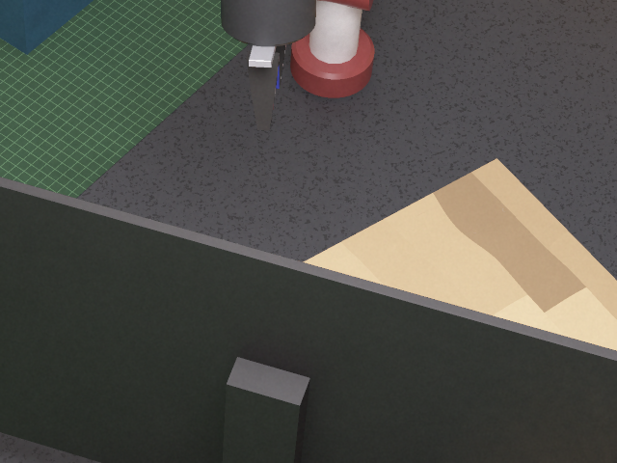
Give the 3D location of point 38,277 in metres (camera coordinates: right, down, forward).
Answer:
(-0.195, 0.033, 1.414)

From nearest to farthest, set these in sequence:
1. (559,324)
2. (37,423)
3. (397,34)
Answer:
(37,423) → (559,324) → (397,34)

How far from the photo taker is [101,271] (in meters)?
1.384

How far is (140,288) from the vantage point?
1.386 meters

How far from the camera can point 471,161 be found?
1.911 m

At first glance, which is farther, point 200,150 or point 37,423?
point 200,150

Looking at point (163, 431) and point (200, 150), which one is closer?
point (163, 431)

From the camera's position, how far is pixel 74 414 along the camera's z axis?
1.544 m

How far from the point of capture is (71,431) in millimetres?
1566

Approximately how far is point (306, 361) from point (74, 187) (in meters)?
1.568

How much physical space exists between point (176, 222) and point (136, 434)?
1.139 feet

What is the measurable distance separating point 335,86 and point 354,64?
0.029 metres

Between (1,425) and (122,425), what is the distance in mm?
119

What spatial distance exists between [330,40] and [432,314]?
65.1 cm

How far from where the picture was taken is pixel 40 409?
1.554m

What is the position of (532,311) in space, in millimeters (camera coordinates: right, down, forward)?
(206, 73, 1803)

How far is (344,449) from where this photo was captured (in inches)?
57.68

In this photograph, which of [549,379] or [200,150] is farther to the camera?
[200,150]

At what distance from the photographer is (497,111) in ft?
6.412

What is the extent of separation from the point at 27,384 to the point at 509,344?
16.58 inches

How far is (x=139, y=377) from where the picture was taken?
1475mm

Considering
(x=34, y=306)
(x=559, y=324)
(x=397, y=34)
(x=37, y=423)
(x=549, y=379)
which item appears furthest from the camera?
(x=397, y=34)

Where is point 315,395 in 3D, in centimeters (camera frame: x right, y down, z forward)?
(0.5, 11.9, 142.2)
